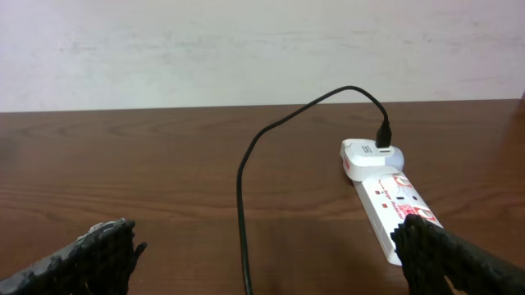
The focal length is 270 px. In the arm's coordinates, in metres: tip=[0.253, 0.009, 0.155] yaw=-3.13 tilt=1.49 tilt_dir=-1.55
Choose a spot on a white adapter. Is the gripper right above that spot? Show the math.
White adapter: at (372, 164)
Spot straight below the gripper: below the picture
Gap right in the picture ≈ 0.129 m
Gap up in the picture ≈ 0.209 m
Picture right, in the arm's axes = (cos(yaw), sin(yaw)) = (cos(-3.13), sin(-3.13)) = (-1.000, -0.012)
Picture up, in the arm's axes = (-sin(yaw), cos(yaw)) = (0.012, -1.000)
Move = gap right × picture right + gap up × picture up = 0.129 × (-1.000, -0.012) + 0.209 × (0.012, -1.000) = (-0.126, -0.211) m
Target = tip + move = (0.253, 0.009) + (-0.126, -0.211) = (0.127, -0.202) m
Distance to move = √((-0.126)² + (-0.211)²) = 0.246 m
Lined up (within 0.02 m)? 0.246 ≥ 0.02, so no
